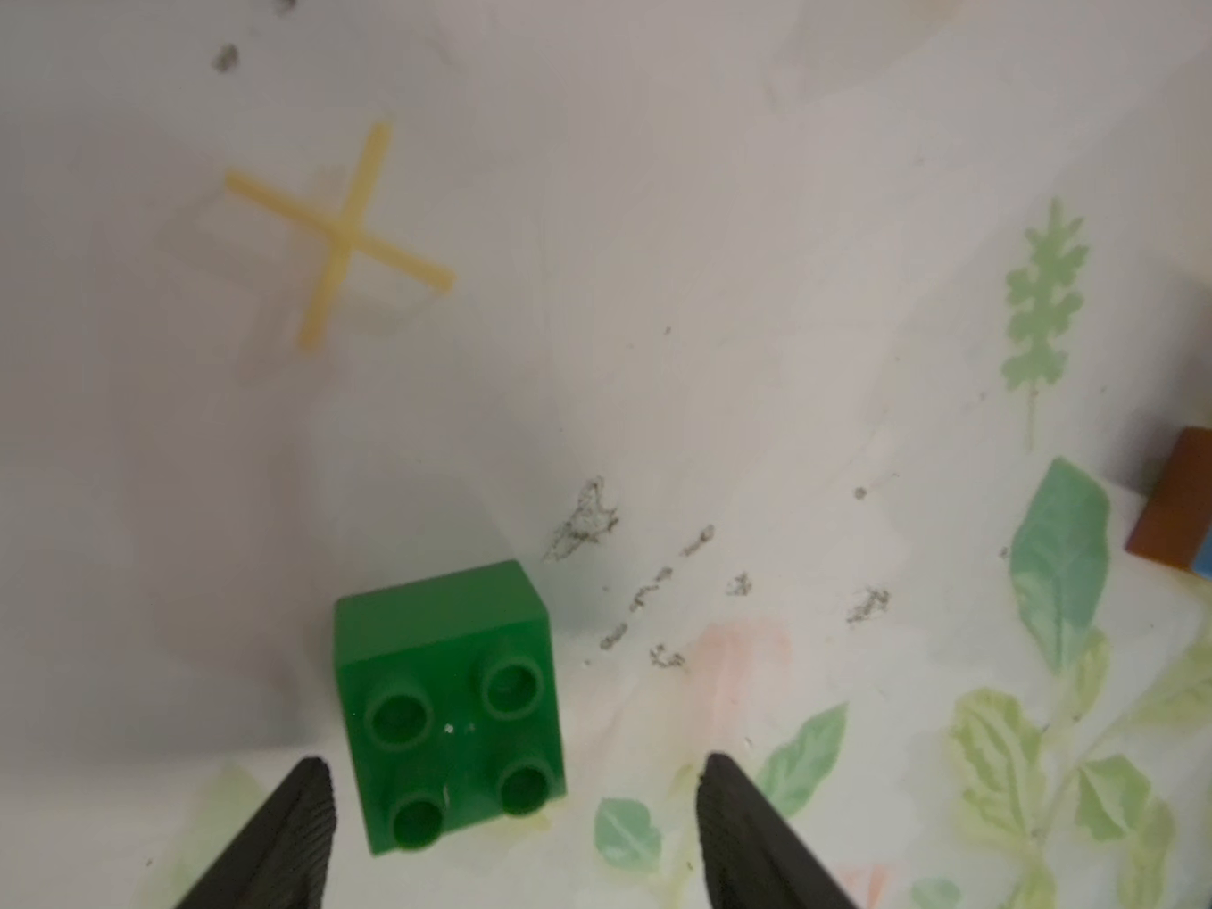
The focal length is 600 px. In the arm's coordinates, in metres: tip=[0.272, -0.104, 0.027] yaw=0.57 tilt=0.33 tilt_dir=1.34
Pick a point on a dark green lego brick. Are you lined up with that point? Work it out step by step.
Dark green lego brick: pixel (447, 705)
Spot straight below the gripper: (521, 793)
Gap right in the image: about -0.011 m
Gap up in the image: about 0.018 m
Image right, in the arm's axes = (cos(yaw), sin(yaw)) = (cos(0.57), sin(0.57)) = (0.842, 0.540)
Image up, in the arm's axes = (-sin(yaw), cos(yaw)) = (-0.540, 0.842)
Move = gap right * image right + gap up * image up = -0.011 * (0.842, 0.540) + 0.018 * (-0.540, 0.842) = (-0.019, 0.009) m
Goal = tip + move = (0.272, -0.104) + (-0.019, 0.009) = (0.253, -0.095) m
Length of the move = sqrt((-0.019)^2 + 0.009^2) = 0.021 m
Lined up (within 0.02 m)? 0.021 >= 0.02, so no
